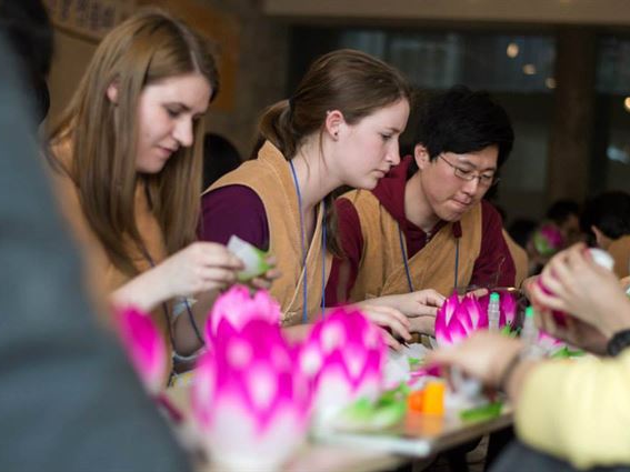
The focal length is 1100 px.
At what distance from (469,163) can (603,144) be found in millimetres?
6775

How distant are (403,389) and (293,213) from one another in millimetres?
1129

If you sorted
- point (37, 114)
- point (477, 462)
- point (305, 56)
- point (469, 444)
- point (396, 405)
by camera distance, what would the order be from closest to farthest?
1. point (396, 405)
2. point (37, 114)
3. point (469, 444)
4. point (477, 462)
5. point (305, 56)

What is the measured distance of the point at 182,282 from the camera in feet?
6.60

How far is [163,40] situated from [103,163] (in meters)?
0.29

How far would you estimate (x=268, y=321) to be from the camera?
5.75ft

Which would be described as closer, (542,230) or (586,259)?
(586,259)

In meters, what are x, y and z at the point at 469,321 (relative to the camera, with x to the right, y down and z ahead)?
(0.38, 0.21, 2.67)

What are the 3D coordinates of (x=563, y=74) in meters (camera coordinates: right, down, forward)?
(2.14, -1.39, 9.42)

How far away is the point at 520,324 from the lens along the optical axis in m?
2.97

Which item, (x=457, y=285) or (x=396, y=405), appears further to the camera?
(x=457, y=285)

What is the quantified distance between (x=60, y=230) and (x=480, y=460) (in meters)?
3.82

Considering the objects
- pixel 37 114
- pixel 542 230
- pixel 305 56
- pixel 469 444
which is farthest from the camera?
pixel 305 56

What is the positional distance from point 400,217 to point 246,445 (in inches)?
97.7

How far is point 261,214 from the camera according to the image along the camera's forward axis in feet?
9.46

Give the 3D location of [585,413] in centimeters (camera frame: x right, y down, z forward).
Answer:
(36, 24, 145)

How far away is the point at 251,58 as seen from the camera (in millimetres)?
9484

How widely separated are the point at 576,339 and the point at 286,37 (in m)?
8.47

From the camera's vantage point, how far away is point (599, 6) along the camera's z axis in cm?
885

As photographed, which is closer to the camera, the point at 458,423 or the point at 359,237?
the point at 458,423

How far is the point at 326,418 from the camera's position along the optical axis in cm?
159

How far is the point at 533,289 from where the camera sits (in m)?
1.96
